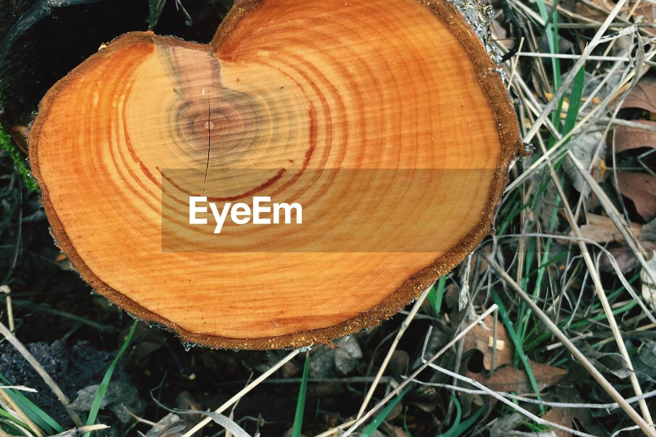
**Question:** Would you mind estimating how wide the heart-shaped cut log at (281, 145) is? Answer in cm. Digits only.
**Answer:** 17.0

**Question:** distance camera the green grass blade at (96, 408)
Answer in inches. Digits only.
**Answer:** 15.8

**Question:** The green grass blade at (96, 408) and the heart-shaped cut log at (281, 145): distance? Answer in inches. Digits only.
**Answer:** 5.5

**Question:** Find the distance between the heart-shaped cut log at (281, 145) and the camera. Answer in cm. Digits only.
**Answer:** 35.0

